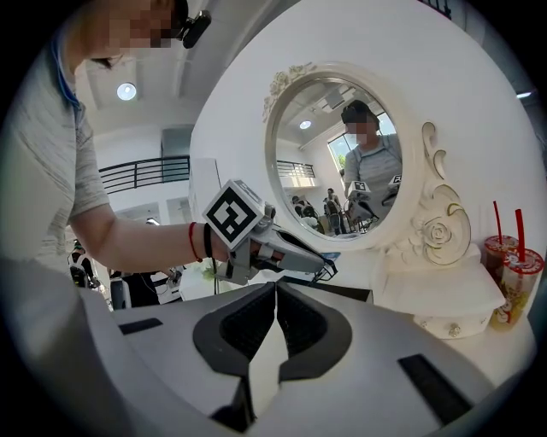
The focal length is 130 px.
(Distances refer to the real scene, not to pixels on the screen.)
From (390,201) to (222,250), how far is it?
0.39 m

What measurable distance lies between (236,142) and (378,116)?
2.877 ft

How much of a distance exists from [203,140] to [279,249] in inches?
86.28

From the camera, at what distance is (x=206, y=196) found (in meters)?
1.15

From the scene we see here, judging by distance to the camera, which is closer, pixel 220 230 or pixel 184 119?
pixel 220 230

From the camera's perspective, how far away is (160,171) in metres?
2.81

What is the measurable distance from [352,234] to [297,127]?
446mm

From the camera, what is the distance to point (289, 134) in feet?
1.59

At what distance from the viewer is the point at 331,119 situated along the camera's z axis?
343mm

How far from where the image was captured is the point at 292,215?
0.53 metres

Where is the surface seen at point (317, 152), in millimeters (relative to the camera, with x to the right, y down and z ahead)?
(147, -241, 423)

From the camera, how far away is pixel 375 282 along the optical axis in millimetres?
180

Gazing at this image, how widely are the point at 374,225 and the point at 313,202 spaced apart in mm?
230

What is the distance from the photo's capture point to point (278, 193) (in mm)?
553

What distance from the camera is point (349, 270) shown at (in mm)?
243

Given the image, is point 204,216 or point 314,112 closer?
point 204,216

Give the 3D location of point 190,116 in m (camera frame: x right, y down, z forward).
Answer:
(-2.801, -3.336, 3.056)

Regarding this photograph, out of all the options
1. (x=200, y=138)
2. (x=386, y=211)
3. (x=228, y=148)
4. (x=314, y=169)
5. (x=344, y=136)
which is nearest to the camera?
(x=386, y=211)

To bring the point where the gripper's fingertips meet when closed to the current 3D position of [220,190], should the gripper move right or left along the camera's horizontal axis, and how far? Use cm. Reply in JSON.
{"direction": "left", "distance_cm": 6.3}

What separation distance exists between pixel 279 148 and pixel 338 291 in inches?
22.49

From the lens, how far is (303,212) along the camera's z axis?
1.685 ft

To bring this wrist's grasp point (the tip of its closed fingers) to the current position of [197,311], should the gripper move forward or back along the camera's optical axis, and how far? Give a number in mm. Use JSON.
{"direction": "back", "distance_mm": 55}

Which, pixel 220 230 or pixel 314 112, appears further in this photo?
pixel 314 112

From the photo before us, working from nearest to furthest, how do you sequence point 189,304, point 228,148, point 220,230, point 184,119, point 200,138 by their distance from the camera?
point 189,304 → point 220,230 → point 228,148 → point 200,138 → point 184,119

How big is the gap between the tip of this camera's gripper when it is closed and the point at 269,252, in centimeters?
7.0

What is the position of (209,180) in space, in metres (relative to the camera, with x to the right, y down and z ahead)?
(-0.674, -0.391, 1.190)

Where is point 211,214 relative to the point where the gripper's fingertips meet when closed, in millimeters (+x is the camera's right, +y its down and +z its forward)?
(-78, -59, 52)
